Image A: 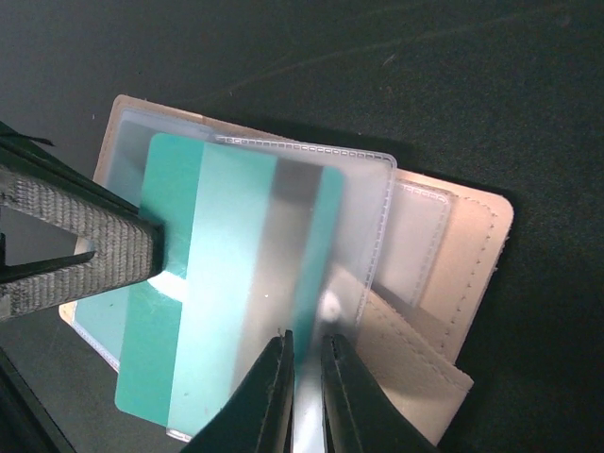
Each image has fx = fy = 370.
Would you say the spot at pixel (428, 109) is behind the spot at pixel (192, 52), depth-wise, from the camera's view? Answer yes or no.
no

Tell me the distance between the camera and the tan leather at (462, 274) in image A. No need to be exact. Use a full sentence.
The tan leather at (462, 274) in image A sits 8 cm from the camera.

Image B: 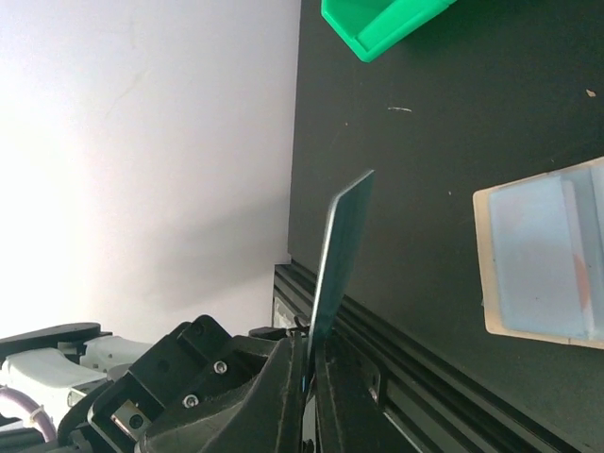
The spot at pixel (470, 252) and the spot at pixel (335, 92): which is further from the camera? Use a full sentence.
Given the spot at pixel (470, 252) and the spot at pixel (335, 92), the farther one from the lens is the spot at pixel (335, 92).

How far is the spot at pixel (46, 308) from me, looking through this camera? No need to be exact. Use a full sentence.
Measured from the camera, the spot at pixel (46, 308) is 63 cm away.

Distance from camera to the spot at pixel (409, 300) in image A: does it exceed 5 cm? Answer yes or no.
yes

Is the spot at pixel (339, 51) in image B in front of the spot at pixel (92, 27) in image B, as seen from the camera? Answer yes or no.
yes

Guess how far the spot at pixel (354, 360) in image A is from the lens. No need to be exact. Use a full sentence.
The picture puts the spot at pixel (354, 360) in image A at a depth of 8 cm.

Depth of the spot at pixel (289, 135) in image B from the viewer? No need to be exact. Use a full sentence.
The distance between the lens and the spot at pixel (289, 135) in image B is 73 cm.

